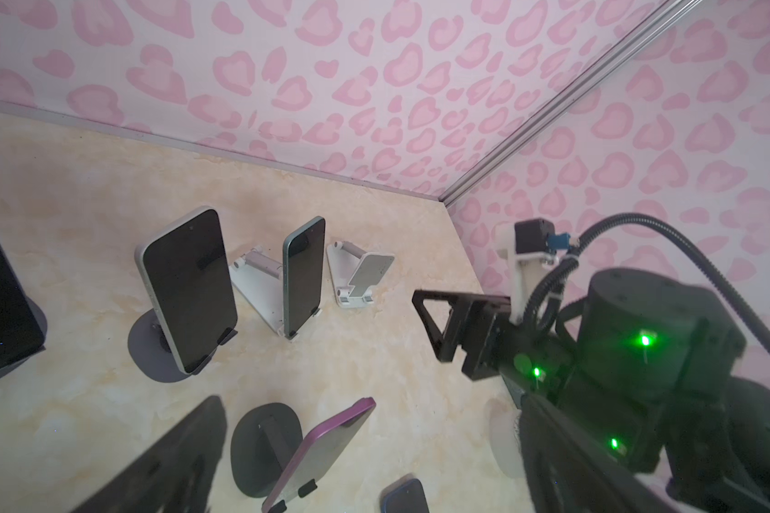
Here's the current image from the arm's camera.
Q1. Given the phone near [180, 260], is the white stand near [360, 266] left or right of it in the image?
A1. right

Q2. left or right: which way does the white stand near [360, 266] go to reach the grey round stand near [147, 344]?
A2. left

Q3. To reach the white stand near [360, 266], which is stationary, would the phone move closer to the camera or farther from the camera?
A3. farther

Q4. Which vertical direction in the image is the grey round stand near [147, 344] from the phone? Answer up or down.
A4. down

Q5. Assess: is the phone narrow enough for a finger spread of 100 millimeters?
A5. yes

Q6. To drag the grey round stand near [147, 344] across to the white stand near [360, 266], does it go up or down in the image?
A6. up

